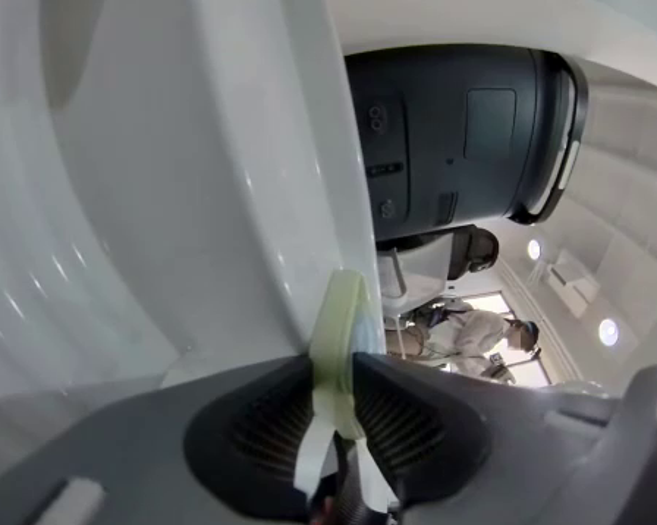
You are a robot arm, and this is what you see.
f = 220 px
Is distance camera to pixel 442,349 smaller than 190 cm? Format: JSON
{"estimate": true}
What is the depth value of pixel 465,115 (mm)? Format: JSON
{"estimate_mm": 349}
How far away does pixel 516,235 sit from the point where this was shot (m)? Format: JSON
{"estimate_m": 4.793}
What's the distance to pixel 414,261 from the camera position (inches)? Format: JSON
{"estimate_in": 38.9}
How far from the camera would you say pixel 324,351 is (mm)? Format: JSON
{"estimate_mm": 101}
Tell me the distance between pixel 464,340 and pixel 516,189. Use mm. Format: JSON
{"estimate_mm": 946}
